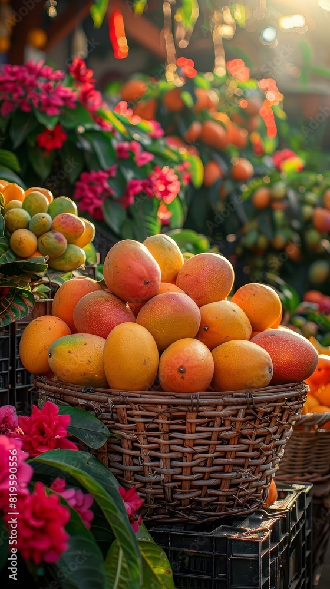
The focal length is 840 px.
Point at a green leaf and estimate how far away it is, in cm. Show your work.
Position in the image: (85, 426)
Endpoints: (60, 406), (104, 442)
Apparent span = √((104 - 60)² + (442 - 406)²) = 57 px
True span ≈ 8.1 cm
Depth = focal length · true span / apparent span = 840 · 8.1 / 57 = 119.4 cm
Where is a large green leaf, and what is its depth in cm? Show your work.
Position in the image: (102, 497)
Endpoints: (66, 450), (138, 588)
Apparent span = √((138 - 66)² + (588 - 450)²) = 156 px
True span ≈ 19.5 cm
Depth = focal length · true span / apparent span = 840 · 19.5 / 156 = 105.0 cm
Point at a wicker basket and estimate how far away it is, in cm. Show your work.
Position in the image: (190, 443)
Endpoints: (39, 396), (282, 455)
Apparent span = √((282 - 39)² + (455 - 396)²) = 250 px
True span ≈ 36.1 cm
Depth = focal length · true span / apparent span = 840 · 36.1 / 250 = 121.3 cm
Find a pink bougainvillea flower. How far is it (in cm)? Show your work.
Position in the image: (42, 526)
Endpoints: (39, 480), (44, 562)
Apparent span = √((44 - 39)² + (562 - 480)²) = 82 px
True span ≈ 9.4 cm
Depth = focal length · true span / apparent span = 840 · 9.4 / 82 = 96.3 cm
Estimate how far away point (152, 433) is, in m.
1.188
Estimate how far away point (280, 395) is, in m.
1.231
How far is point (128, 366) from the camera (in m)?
1.191
